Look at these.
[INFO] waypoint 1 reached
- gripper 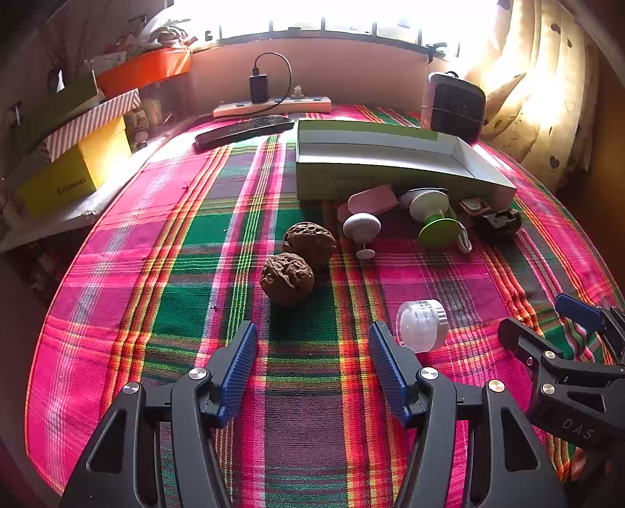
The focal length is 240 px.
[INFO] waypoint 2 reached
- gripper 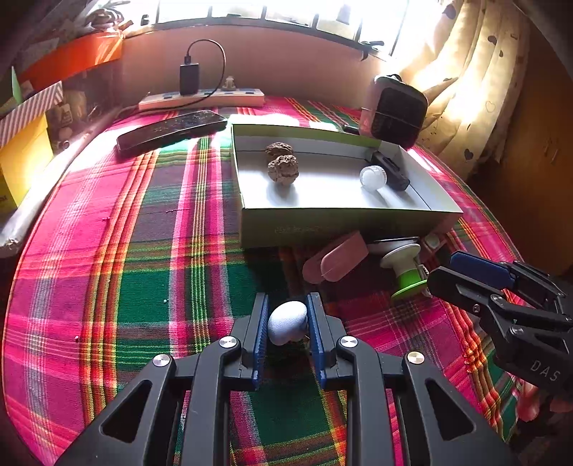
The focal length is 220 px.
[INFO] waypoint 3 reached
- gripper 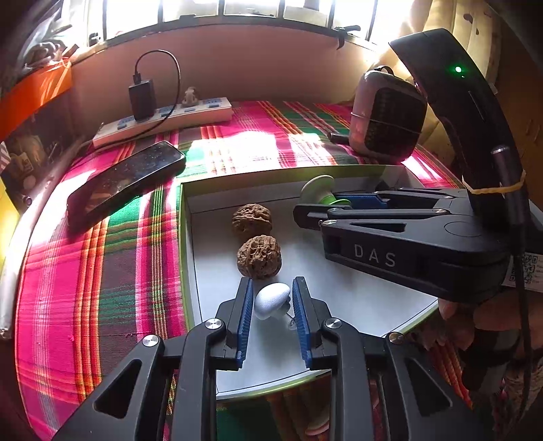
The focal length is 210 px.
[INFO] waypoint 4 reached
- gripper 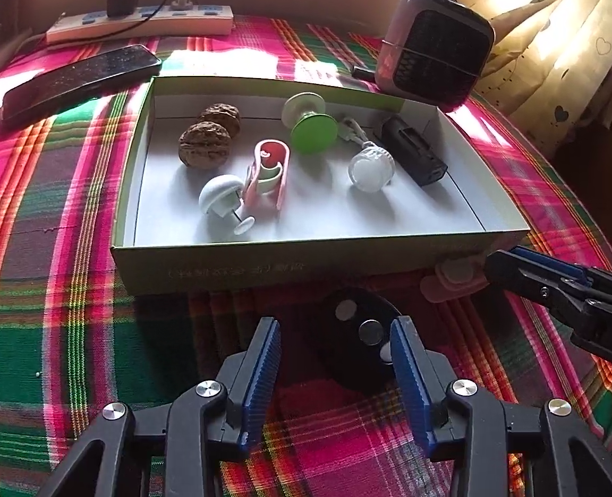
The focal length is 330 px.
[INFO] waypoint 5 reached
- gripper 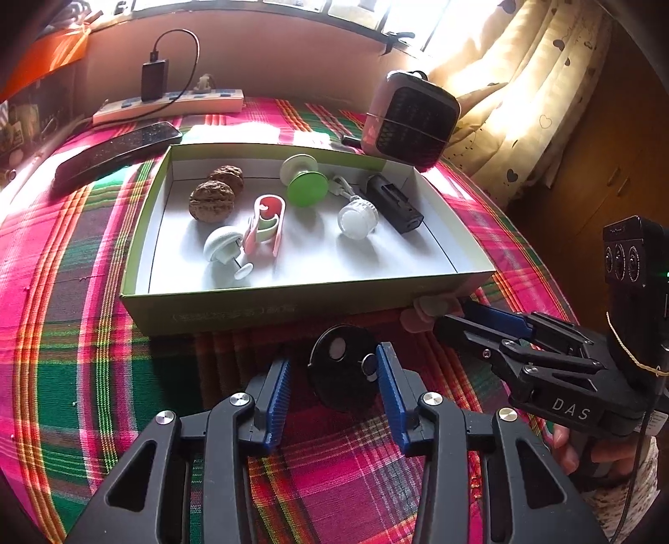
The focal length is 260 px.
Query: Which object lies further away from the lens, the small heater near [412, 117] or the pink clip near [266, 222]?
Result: The small heater, it's more distant.
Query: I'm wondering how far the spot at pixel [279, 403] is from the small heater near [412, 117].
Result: Around 32.7cm, point to point.
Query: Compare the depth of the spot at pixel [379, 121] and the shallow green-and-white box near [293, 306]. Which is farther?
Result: The farther one is the spot at pixel [379, 121].
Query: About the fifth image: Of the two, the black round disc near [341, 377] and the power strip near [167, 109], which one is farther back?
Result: Looks like the power strip.
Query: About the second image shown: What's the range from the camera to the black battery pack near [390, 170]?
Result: Maybe 24.4cm.
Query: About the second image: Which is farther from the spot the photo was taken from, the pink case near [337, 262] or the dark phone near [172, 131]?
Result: That's the dark phone.
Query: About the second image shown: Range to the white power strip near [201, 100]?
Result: The depth is 33.6cm.
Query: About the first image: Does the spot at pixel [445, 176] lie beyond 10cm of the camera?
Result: Yep
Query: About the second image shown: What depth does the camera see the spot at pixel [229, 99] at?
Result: I'd say 35.2cm.
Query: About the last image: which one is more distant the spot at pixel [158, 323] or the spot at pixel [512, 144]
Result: The spot at pixel [512, 144] is the farther one.
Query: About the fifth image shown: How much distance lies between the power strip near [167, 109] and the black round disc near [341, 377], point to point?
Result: Looks like 41.5cm.
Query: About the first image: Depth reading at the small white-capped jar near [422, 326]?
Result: The small white-capped jar near [422, 326] sits about 10.3cm away.
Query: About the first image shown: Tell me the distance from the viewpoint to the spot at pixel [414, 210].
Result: 17.0cm, roughly.
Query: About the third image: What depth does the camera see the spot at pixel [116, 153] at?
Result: 24.6cm from the camera.
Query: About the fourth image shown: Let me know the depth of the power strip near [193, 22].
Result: It's roughly 31.7cm from the lens.
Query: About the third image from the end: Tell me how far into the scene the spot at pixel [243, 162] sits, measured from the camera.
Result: That's 23.2cm.
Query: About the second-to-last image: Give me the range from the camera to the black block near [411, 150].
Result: Looks like 23.2cm.
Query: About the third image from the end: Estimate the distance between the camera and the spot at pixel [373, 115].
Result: It's about 22.0cm away.
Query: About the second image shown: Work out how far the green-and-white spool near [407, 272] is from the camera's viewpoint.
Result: About 13.6cm.
